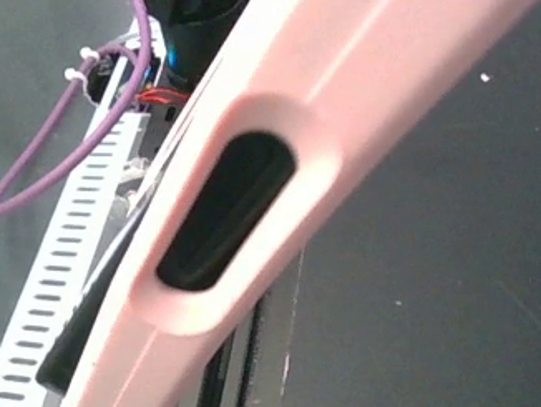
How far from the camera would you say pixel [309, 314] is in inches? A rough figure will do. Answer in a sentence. The range from the camera to pixel [309, 314] is 15 in.
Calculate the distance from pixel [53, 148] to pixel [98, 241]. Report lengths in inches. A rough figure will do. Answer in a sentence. In the real scene, pixel [53, 148] and pixel [98, 241] are separated by 4 in, point to point.
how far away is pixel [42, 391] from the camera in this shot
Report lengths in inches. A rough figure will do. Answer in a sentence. The camera depth at pixel [42, 391] is 14 in.
